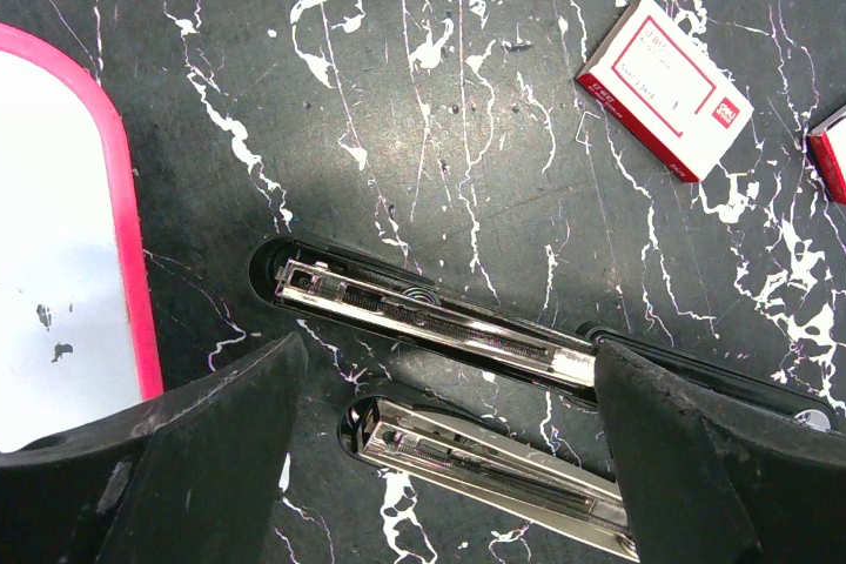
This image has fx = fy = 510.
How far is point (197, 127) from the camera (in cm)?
17.9
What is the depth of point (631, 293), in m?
0.227
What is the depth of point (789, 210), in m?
0.238
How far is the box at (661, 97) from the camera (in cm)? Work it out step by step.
Actual size ≈ 4.1 cm
Endpoints: (631, 130), (703, 54)
Size in the image = √((703 − 631)² + (130 − 54)²) = 105 px
Distance = focal length × actual size ÷ size in the image = 510 × 4.1 ÷ 105 = 19.9 cm
